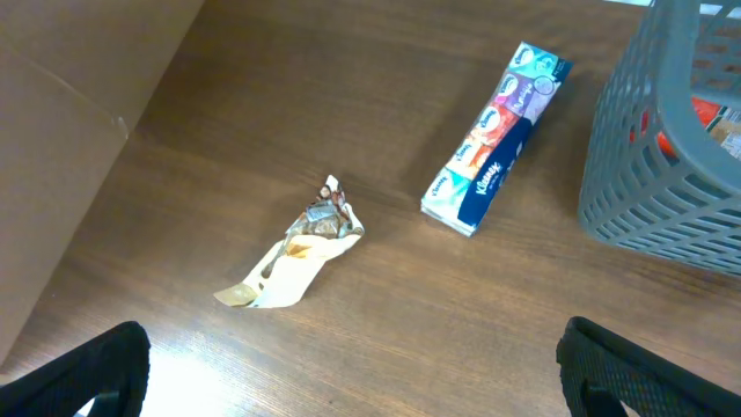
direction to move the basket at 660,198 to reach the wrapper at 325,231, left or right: left
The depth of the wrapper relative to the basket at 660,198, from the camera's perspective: farther.
